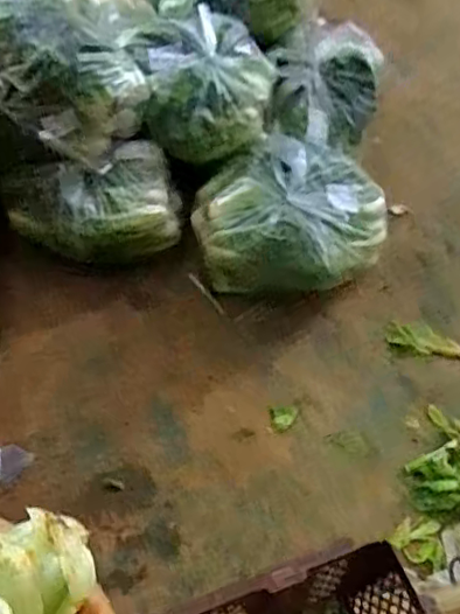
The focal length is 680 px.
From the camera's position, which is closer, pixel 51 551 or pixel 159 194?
pixel 51 551

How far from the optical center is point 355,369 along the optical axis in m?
1.437

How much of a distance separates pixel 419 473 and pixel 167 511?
0.498m

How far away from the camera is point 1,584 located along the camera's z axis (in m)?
0.237

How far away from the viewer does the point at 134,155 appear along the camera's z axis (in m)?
1.483

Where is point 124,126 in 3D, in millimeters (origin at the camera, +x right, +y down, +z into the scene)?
(-209, -339, 1449)

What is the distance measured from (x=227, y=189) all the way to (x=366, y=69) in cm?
43.1

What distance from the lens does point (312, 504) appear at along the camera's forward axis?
1.363 metres

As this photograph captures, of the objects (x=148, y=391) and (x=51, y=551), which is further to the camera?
(x=148, y=391)

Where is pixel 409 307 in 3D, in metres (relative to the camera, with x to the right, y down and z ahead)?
(0.387, 0.011, 1.521)

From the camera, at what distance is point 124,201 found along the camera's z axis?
1.437m

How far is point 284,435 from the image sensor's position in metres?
1.412

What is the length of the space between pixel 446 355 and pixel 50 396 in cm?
83.0

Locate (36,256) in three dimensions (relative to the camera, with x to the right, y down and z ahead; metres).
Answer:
(-0.400, -0.095, 1.460)

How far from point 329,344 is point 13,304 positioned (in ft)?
2.196

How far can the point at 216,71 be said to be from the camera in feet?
4.937

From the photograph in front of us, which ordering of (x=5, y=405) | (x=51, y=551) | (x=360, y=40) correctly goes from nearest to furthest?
1. (x=51, y=551)
2. (x=5, y=405)
3. (x=360, y=40)

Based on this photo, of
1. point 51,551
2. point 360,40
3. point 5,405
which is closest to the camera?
point 51,551

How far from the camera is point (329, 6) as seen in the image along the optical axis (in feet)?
6.654

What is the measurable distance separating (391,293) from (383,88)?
0.618 meters

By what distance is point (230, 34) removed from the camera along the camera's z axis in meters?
1.627

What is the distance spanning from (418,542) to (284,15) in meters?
1.160

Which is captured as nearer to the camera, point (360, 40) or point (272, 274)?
point (272, 274)
